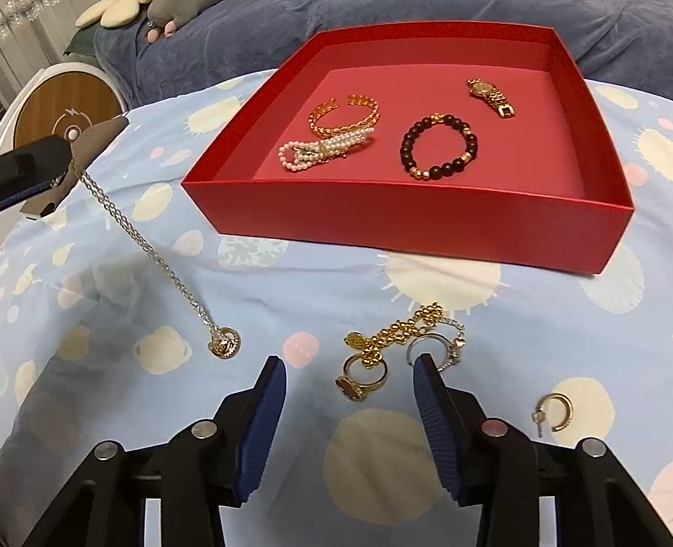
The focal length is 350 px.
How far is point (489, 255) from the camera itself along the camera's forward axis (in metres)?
0.16

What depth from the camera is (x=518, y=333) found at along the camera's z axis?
142 mm

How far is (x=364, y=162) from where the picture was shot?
230mm

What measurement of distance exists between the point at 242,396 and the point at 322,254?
11.4cm

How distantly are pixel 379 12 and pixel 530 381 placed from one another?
76.0 centimetres

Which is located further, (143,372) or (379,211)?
(143,372)

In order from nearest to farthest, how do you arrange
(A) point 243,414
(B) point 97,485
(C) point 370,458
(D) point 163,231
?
(B) point 97,485 < (A) point 243,414 < (C) point 370,458 < (D) point 163,231

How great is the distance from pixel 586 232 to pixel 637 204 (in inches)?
3.60

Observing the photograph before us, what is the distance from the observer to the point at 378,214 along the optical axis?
162mm

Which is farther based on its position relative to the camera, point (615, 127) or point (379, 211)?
point (615, 127)

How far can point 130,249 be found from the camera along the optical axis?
0.25 meters

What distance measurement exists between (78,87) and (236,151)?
3.565ft

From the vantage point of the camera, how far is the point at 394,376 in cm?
14.8

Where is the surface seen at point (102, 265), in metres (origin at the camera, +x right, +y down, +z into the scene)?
(-0.190, -0.007, 0.237)

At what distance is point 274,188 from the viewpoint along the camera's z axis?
0.17m

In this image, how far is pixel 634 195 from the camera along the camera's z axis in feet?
0.52

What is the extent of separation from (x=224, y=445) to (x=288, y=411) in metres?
0.08

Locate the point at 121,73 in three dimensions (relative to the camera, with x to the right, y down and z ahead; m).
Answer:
(-0.766, -0.701, 0.903)

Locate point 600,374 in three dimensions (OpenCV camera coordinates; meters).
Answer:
(0.119, 0.046, 0.119)

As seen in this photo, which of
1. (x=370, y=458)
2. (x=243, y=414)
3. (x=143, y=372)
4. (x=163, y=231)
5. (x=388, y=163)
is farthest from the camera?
(x=163, y=231)

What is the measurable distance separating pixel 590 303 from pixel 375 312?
0.362 ft

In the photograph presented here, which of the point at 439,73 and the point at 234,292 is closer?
the point at 234,292

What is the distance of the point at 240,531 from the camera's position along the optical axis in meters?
0.12
